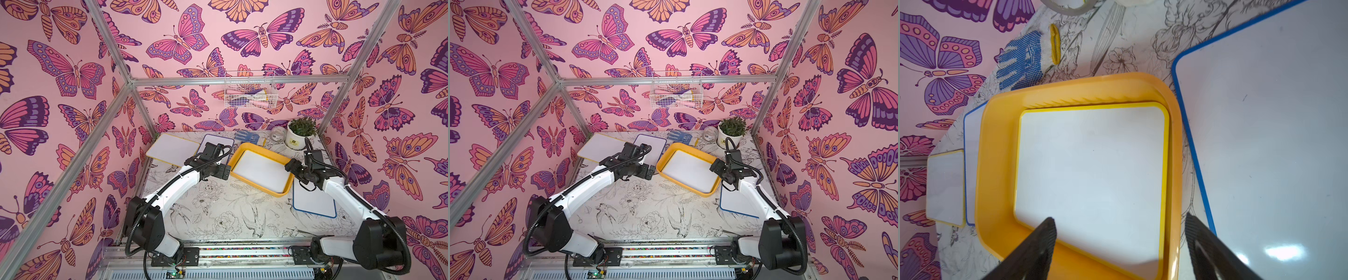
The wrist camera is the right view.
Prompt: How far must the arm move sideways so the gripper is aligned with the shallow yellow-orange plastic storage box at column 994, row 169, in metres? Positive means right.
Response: -0.247

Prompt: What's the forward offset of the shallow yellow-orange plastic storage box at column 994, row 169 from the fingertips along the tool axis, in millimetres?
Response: 183

